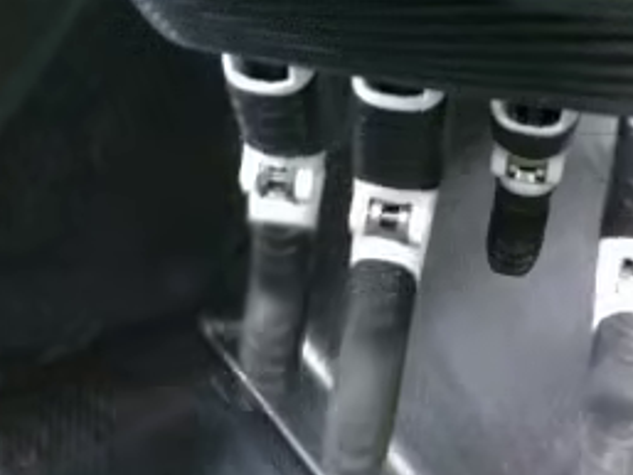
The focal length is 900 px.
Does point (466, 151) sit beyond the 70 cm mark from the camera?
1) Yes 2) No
2
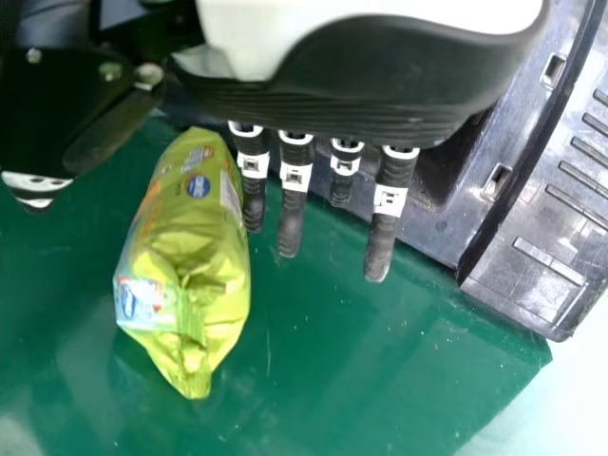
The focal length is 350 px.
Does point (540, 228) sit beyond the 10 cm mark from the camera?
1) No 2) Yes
2
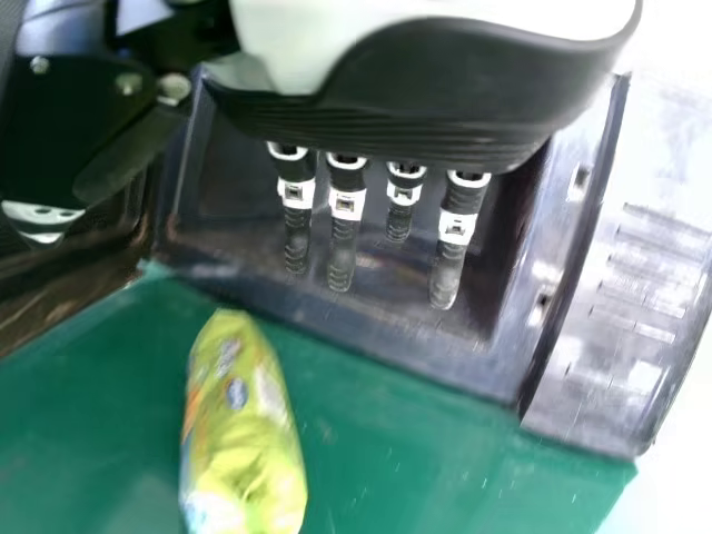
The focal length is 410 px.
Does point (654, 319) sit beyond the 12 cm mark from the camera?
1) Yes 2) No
1
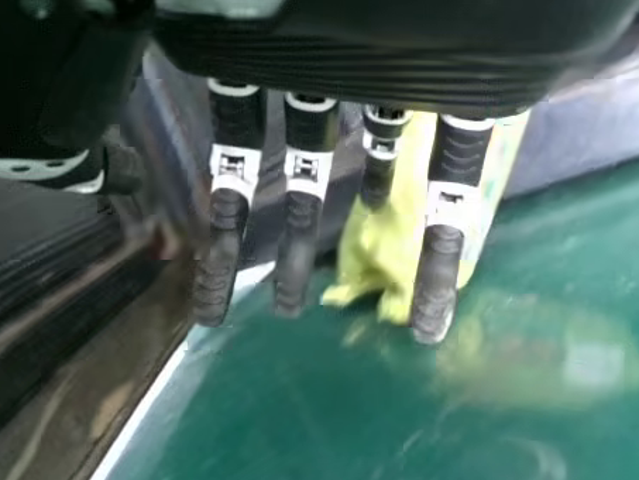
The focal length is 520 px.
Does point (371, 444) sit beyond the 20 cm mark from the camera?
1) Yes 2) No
2
